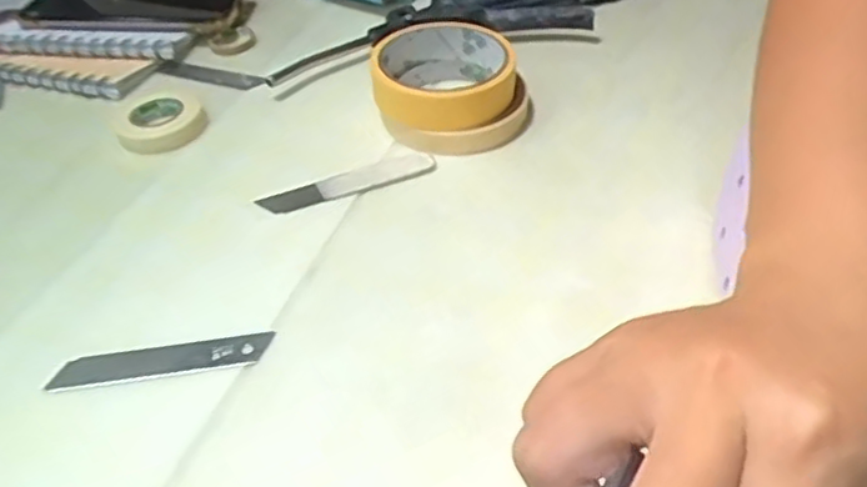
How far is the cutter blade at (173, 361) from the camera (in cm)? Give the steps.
Endpoints: (53, 376), (267, 346)
Real span: about 10.1 cm
Span in the image = sqrt((267 - 53)^2 + (376 - 346)^2) = 216 px
Focal length: about 780 px
Distance = focal length * real span / span in the image = 780 * 10.1 / 216 = 36.5 cm
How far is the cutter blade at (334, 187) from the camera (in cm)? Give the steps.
Endpoints: (262, 208), (433, 157)
Real span: about 10.3 cm
Span in the image = sqrt((433 - 262)^2 + (208 - 157)^2) = 178 px
Distance = focal length * real span / span in the image = 780 * 10.3 / 178 = 45.1 cm
